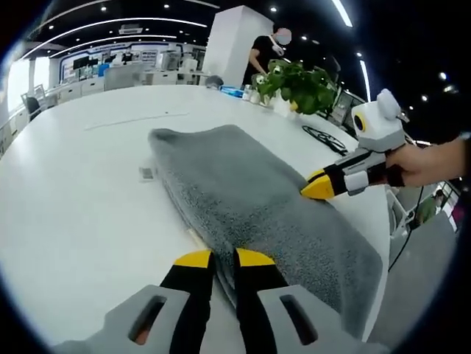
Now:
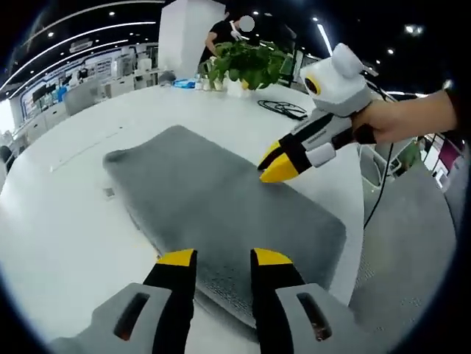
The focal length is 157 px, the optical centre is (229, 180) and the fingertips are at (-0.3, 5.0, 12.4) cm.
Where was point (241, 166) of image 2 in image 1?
[293, 176]
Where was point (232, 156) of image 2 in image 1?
[285, 166]
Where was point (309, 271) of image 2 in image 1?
[343, 300]
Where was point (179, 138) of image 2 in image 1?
[233, 136]
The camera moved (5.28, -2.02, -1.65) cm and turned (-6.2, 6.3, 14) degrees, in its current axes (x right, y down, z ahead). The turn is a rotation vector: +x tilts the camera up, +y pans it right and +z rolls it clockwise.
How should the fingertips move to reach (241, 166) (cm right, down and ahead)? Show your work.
In image 1: (293, 176)
Lens distortion: too large to triangulate
Depth ≈ 23.6 cm
Right of the camera = (x − centre x) × depth / focal length = (241 − 229) × 23.6 / 157 = 1.8 cm
Down from the camera = (y − centre y) × depth / focal length = (166 − 180) × 23.6 / 157 = -2.1 cm
From the fingertips = (right, down, depth) − fingertips = (1.8, -2.1, 23.6) − (-0.3, 5.0, 12.4) = (2.1, -7.1, 11.2) cm
Would closing now pinch that exact spot? no
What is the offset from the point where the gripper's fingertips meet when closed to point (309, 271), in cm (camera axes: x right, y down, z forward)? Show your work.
In image 1: (343, 300)
Lens distortion: too large to triangulate
Depth ≈ 12.6 cm
Right of the camera ≈ 8.3 cm
Down from the camera ≈ 9.4 cm
From the fingertips = (right, down, depth) − fingertips = (8.3, 9.4, 12.6) − (-0.3, 5.0, 12.4) = (8.6, 4.4, 0.2) cm
Would closing now pinch that exact spot? no
